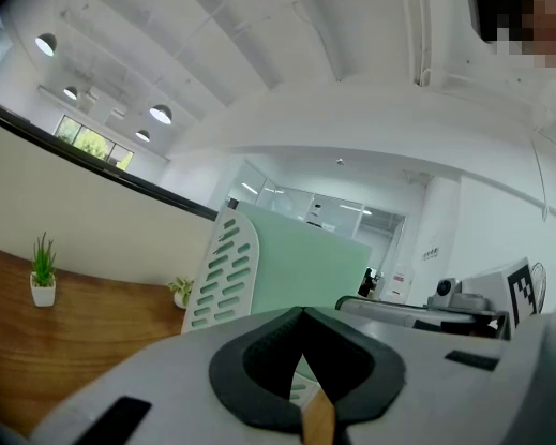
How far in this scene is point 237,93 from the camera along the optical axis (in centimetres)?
321.0

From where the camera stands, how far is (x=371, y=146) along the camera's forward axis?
1.39 metres

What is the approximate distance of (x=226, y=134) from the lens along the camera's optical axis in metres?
3.02

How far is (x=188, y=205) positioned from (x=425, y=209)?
3276 mm

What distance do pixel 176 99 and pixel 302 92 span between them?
374.5cm

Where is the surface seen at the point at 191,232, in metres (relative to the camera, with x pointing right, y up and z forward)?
(-0.306, -0.032, 0.546)

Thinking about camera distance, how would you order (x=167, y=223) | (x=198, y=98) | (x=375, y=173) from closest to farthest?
(x=167, y=223) < (x=375, y=173) < (x=198, y=98)

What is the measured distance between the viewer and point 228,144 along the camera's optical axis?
283.0 cm

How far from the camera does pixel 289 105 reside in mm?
2266

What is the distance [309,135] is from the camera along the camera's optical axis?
1.85 metres

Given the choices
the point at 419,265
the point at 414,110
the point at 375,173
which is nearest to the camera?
the point at 414,110

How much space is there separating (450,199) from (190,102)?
5852 mm

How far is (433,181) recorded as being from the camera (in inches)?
81.24

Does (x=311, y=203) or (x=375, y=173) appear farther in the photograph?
(x=311, y=203)

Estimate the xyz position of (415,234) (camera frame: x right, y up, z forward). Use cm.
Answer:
(248.8, -20.6, 232.4)

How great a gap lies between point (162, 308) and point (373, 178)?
375.0 centimetres

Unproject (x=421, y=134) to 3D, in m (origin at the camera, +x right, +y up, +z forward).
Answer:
(1.390, 0.905, 1.120)

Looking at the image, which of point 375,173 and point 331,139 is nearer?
point 331,139

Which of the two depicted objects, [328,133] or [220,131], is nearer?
[328,133]

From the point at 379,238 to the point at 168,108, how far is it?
5.05 meters

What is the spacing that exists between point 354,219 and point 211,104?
452.7 cm

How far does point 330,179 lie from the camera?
3.56 m

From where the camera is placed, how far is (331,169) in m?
3.61
